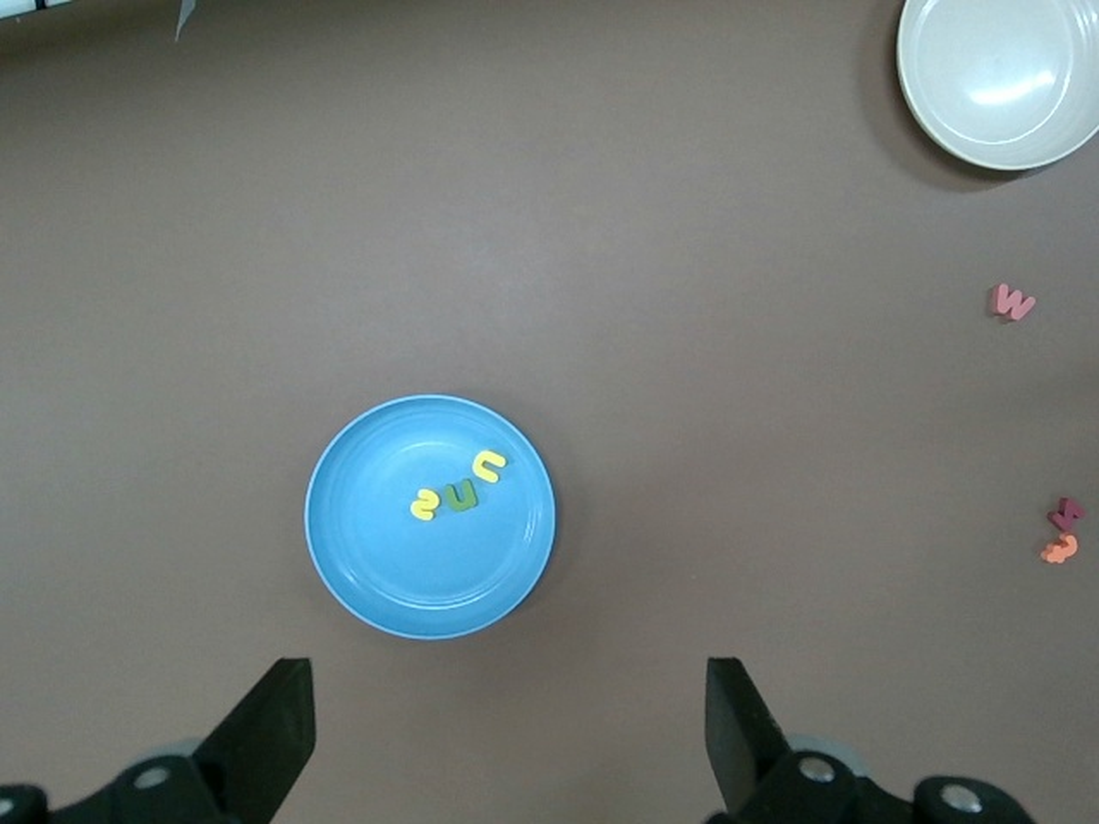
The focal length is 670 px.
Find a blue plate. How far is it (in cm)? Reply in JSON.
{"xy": [430, 548], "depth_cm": 54.9}
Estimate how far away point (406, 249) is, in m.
0.538
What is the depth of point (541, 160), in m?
0.540
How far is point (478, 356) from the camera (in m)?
0.548
